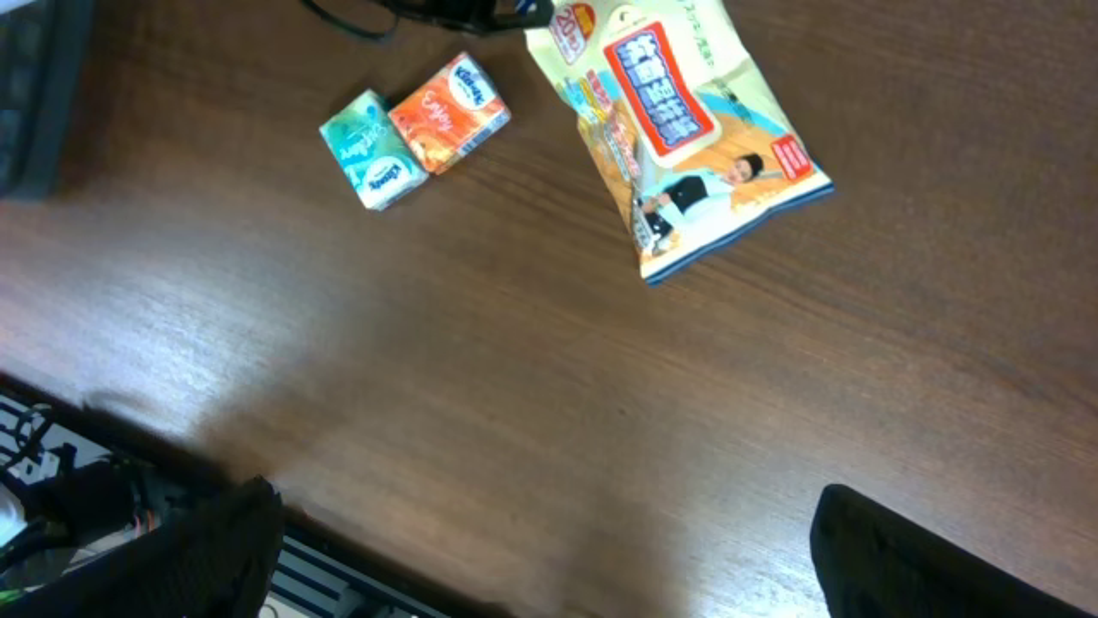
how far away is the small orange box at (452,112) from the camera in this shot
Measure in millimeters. About 405 mm.
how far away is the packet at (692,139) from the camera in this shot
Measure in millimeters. About 373 mm.
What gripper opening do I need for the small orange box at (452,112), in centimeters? About 7.4 cm.
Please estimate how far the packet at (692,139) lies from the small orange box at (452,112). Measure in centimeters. About 17.2 cm.
